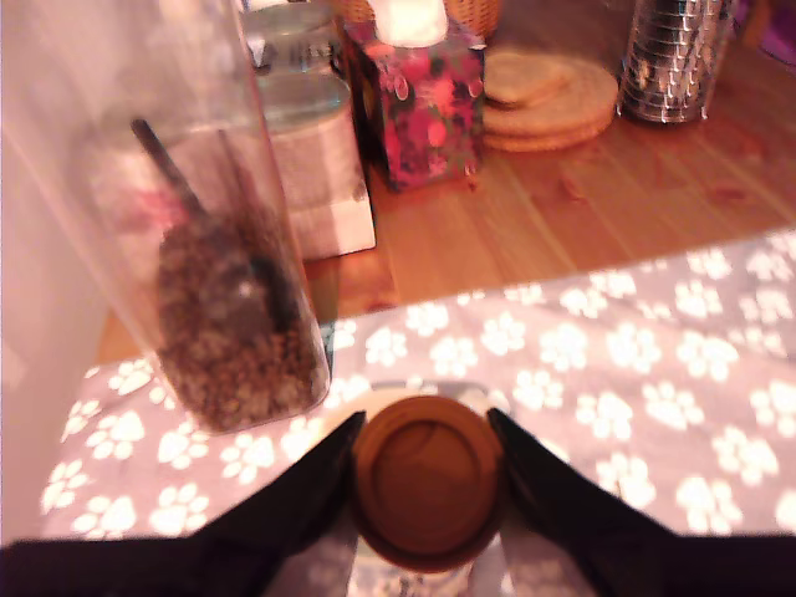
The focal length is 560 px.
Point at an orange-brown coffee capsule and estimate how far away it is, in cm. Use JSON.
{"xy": [427, 473], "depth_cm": 10.4}
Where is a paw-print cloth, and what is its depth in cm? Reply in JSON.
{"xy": [622, 373], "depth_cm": 35.6}
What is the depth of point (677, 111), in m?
0.56
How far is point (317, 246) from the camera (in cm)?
46.3
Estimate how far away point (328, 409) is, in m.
0.36
